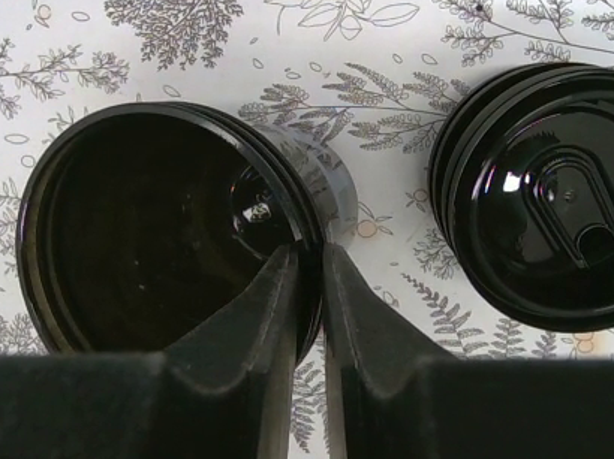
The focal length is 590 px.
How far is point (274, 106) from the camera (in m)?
0.255
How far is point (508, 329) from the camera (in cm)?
26.1
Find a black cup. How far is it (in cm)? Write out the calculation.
Pixel: (578, 184)
Endpoints: (578, 65), (578, 331)
Span in pixels = 331 - 65 = 266 px
True span ≈ 9.1 cm
Distance = focal length · true span / span in pixels = 590 · 9.1 / 266 = 20.2 cm
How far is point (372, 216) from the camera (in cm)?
25.9
